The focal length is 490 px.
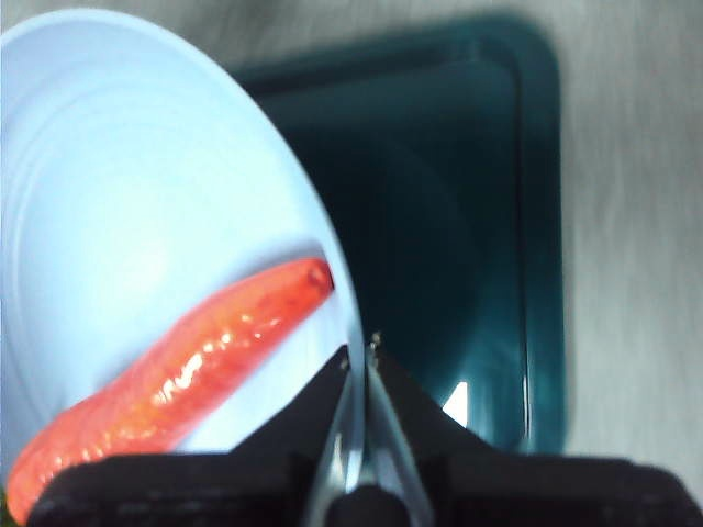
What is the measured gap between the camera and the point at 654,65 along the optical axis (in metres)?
0.159

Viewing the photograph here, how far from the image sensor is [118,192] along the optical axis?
17.4cm

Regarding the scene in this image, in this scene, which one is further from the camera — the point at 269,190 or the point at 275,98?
the point at 275,98

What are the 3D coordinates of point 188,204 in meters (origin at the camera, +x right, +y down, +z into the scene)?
(-0.057, -0.019, 0.166)

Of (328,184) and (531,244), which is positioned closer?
(531,244)

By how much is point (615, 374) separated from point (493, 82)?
0.108 meters

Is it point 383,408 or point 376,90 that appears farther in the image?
point 376,90

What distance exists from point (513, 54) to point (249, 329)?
0.414 ft

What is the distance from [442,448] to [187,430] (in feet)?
0.375

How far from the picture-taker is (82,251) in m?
0.184

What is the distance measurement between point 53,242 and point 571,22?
200mm

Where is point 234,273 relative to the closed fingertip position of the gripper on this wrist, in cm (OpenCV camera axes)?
(-4.3, -2.6, 4.2)

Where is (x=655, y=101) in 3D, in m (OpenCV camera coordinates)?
(0.094, -0.051, 0.159)

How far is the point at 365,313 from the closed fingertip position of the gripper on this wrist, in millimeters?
74

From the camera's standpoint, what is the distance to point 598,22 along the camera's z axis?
16.4 cm

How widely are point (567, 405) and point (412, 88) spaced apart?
126 mm

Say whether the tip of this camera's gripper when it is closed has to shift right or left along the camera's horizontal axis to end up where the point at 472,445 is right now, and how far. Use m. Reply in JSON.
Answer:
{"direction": "right", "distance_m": 0.018}

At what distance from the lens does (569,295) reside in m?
0.171

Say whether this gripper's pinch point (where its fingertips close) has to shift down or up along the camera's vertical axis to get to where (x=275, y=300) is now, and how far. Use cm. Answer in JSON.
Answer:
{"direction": "up", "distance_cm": 1.8}

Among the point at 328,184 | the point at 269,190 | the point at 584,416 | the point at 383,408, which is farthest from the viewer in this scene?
the point at 328,184

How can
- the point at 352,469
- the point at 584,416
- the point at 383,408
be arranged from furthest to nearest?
the point at 584,416, the point at 352,469, the point at 383,408

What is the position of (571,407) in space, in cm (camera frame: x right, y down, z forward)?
(7.3, 5.1, 17.2)

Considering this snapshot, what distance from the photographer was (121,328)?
18.6 centimetres

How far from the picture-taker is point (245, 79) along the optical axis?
206mm

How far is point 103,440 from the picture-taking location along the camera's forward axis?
0.540ft

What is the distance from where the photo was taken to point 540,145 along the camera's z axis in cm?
16.7

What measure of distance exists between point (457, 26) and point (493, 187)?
0.057m
